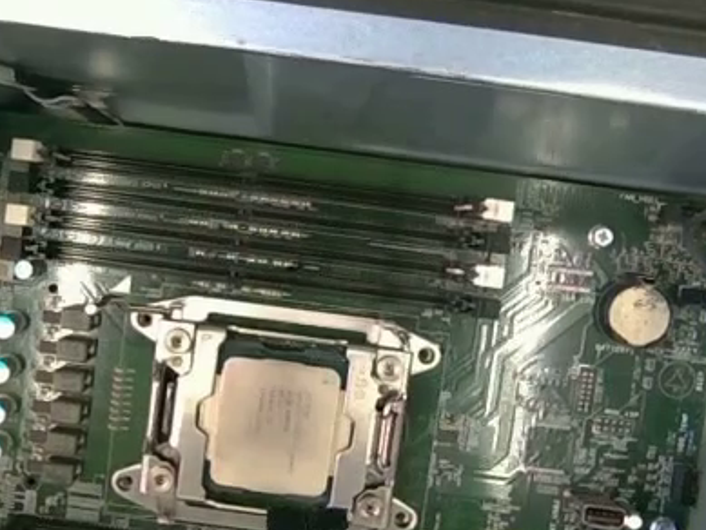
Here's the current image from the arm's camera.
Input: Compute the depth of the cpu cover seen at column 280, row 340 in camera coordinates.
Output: The cpu cover seen at column 280, row 340 sits about 9.3 in away.
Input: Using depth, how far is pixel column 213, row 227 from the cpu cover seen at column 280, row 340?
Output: Approximately 1.7 in.
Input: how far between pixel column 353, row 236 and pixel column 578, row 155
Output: Somewhere around 2.9 in.
